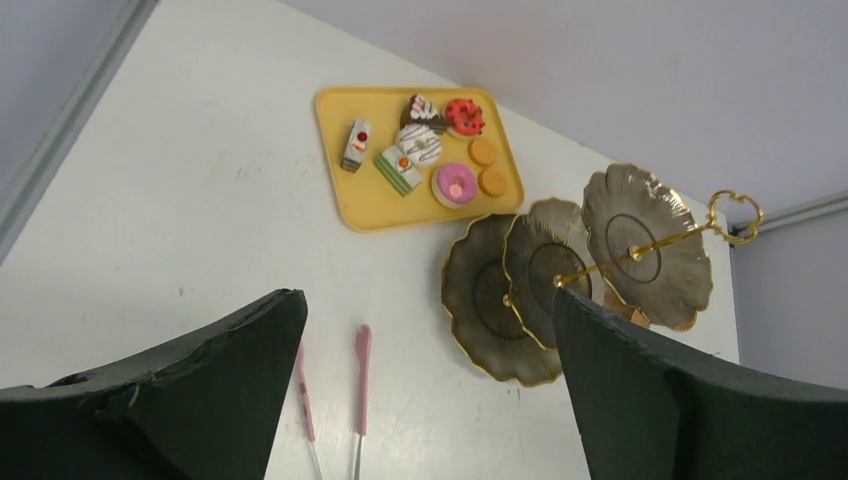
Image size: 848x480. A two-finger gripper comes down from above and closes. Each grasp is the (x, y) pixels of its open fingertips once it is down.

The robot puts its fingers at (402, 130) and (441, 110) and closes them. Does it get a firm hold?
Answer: No

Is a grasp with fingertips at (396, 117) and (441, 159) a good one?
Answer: Yes

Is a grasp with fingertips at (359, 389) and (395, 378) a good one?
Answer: No

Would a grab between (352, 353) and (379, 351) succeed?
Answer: Yes

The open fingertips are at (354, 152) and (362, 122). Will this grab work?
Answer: No

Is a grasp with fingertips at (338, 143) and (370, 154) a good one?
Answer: Yes

